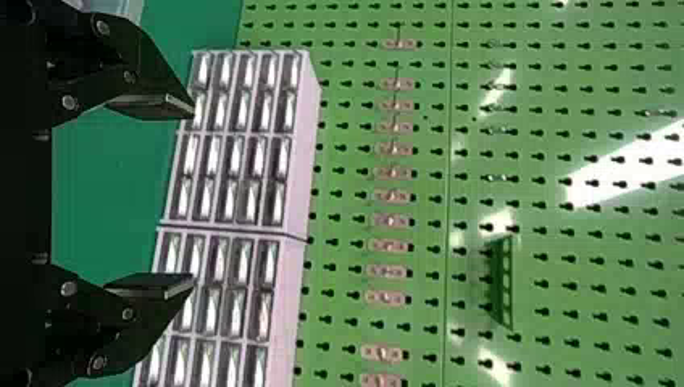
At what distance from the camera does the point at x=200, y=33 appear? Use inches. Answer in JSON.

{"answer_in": 26.7}

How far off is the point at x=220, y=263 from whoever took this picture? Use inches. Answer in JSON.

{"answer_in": 21.7}

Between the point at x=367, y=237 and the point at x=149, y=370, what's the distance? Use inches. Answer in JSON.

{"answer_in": 16.8}

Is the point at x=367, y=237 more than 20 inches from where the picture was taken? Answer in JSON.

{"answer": true}

